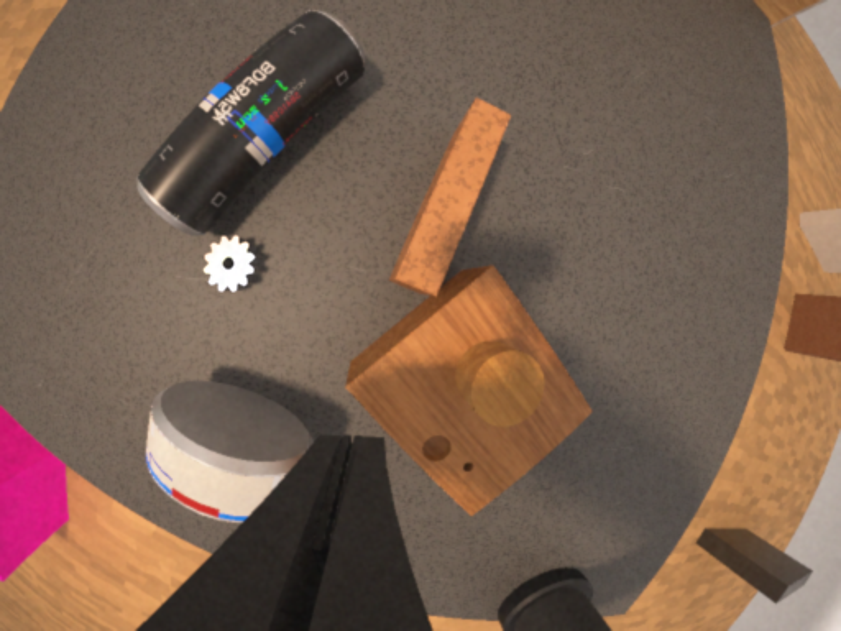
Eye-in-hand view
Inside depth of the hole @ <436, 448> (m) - 0.006 meters
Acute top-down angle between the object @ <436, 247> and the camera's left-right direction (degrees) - 67 degrees
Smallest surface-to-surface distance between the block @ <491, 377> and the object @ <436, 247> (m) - 0.005 meters
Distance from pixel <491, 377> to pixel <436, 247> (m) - 0.061 meters
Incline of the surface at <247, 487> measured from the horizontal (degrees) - 29 degrees
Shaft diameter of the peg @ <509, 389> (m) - 0.031 meters
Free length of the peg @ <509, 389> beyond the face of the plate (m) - 0.025 meters
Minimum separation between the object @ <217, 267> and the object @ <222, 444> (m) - 0.052 meters
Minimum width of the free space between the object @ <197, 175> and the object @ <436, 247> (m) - 0.062 meters
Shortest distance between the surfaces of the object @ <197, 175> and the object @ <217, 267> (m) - 0.007 meters
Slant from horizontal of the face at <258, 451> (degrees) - 90 degrees
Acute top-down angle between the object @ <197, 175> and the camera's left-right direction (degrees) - 48 degrees
